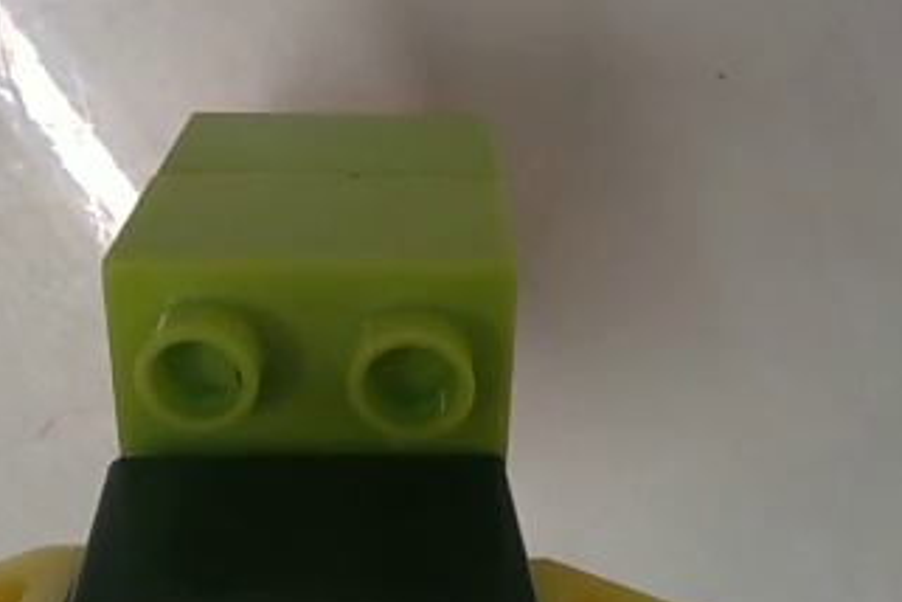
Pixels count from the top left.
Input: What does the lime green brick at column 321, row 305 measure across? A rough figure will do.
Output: 31mm
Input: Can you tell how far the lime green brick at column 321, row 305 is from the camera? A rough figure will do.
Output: 83mm
